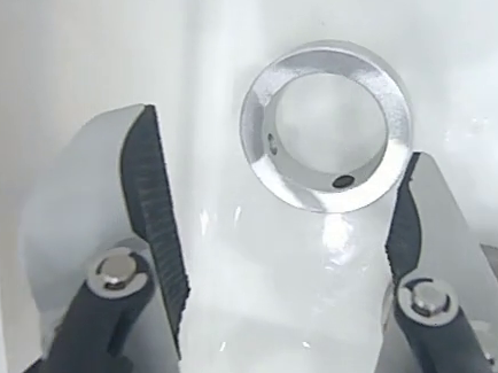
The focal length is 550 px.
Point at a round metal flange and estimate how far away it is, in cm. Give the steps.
Location: (316, 189)
Edge pixels: (240, 127), (412, 127)
Span in pixels = 412 − 240 = 172 px
Physical span ≈ 5.0 cm
Distance = focal length × physical span ÷ span in pixels = 550 × 5.0 ÷ 172 = 16.0 cm
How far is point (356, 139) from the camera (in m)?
0.171
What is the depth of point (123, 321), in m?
0.084
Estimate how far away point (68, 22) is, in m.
0.178
